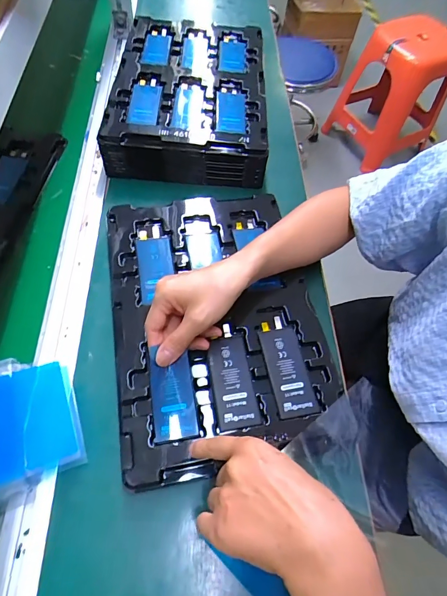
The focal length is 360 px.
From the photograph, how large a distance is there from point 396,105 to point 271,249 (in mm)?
1331

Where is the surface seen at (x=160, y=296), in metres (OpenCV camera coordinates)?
(-0.060, -0.001, 0.346)

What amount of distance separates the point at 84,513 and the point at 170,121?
48.2 cm

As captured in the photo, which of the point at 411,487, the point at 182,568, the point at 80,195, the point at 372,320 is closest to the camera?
the point at 182,568

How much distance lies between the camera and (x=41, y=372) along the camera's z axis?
34.8cm

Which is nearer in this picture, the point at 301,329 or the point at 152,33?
the point at 301,329

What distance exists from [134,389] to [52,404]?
0.245 feet

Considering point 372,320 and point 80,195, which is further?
point 372,320

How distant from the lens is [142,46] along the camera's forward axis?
0.59 m

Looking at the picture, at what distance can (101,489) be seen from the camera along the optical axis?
1.122 ft

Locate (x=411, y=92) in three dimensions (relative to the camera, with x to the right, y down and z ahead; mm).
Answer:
(690, -752, 1320)

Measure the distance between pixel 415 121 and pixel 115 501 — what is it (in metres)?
1.64

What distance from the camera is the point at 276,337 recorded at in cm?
40.5

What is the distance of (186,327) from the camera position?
34.4 cm

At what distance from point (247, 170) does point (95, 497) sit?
0.44 meters

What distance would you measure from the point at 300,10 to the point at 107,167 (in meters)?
1.58

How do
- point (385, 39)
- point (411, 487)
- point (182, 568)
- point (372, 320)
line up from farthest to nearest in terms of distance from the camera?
1. point (385, 39)
2. point (372, 320)
3. point (411, 487)
4. point (182, 568)

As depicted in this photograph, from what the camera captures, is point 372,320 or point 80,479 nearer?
point 80,479

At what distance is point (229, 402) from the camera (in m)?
0.37

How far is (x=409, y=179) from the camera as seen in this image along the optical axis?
1.212ft

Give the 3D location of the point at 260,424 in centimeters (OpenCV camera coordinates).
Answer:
(3.7, 12.5, 35.6)

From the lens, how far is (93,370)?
1.305ft

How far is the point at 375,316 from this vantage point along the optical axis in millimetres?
594
